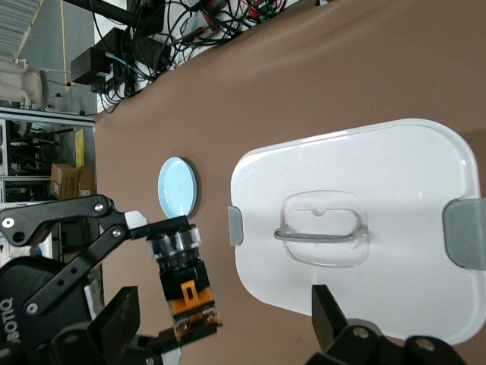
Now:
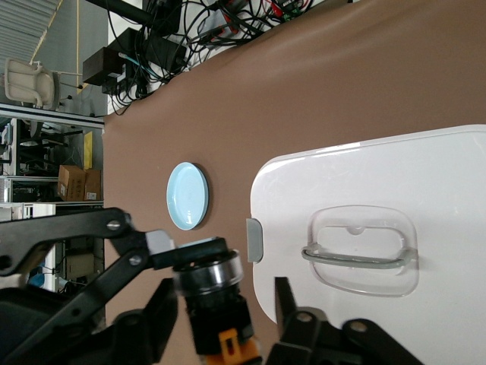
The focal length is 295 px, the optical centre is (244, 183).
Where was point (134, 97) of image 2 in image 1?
[122, 96]
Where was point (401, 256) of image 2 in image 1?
[353, 232]
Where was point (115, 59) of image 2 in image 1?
[102, 59]
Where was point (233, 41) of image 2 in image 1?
[214, 41]
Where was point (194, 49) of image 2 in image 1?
[178, 48]
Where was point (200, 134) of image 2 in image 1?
[186, 130]
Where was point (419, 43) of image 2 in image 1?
[378, 43]
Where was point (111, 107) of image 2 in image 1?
[100, 105]
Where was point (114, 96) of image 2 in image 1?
[103, 95]
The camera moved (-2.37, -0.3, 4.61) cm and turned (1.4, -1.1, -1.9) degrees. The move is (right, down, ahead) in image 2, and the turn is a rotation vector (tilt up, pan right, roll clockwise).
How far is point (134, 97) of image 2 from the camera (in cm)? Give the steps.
In image 1: (122, 96)
Lens distortion: small
Corrected for the turn = (122, 96) rotated by (-1.4, 1.1, 1.9) degrees = (132, 101)
Parallax in y = 101 - 97 = 4 px, too small to triangulate
Depth ≈ 108.6 cm
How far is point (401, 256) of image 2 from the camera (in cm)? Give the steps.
In image 1: (353, 232)
Lens distortion: small
Corrected for the turn = (353, 232) rotated by (-1.4, 1.1, 1.9) degrees = (358, 244)
Parallax in x = 358 - 401 = -43 px
Pixels from centre = 358 - 244 = 114 px
Depth = (focal length × move right - pixels from centre × move ahead) / parallax = (295 × (-2.37) - 114 × 4.61) / (-43) = (-699.15 - 525.54) / (-43) = -1224.69 / (-43) = 28.5 cm
